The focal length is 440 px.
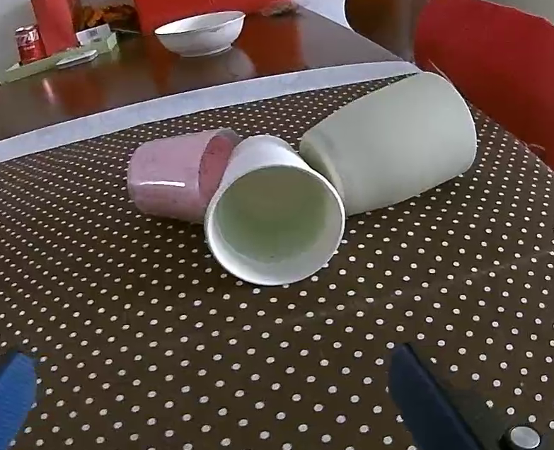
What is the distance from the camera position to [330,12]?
50.18 inches

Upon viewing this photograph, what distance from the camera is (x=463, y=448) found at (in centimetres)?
7.3

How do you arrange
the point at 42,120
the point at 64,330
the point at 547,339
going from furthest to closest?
1. the point at 42,120
2. the point at 64,330
3. the point at 547,339

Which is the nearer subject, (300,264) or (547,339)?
(547,339)

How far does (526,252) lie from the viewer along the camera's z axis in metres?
0.251

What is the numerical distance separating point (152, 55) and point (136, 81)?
18.2 centimetres

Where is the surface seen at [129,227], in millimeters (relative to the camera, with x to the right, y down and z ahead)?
(-113, 2, 321)

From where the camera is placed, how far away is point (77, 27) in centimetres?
105.4

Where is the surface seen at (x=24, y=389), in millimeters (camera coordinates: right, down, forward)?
(-66, 45, 96)

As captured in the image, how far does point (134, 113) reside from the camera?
1.731ft

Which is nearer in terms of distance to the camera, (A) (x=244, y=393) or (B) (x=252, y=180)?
(A) (x=244, y=393)

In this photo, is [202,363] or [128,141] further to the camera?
[128,141]

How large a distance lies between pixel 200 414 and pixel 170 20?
1.066m

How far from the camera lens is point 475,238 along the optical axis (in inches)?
10.55

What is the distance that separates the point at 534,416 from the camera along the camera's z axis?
16.5 cm

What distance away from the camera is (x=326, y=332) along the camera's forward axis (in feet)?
0.740

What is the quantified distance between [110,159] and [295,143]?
0.621 feet

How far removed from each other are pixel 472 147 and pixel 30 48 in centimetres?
115.8

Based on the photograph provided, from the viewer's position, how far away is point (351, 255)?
27.1cm

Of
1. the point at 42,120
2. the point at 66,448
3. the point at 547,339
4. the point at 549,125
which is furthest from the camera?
the point at 42,120

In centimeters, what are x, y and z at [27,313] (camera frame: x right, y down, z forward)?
(-16.4, 6.0, 25.3)

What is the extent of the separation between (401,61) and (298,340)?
487 millimetres

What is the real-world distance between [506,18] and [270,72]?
0.369 metres
